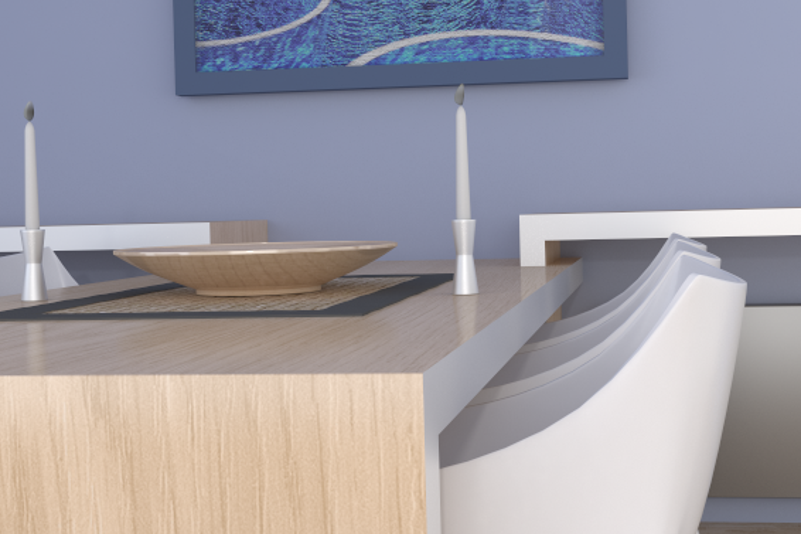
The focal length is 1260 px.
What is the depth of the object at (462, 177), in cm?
207.6
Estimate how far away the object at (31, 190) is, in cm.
218.5
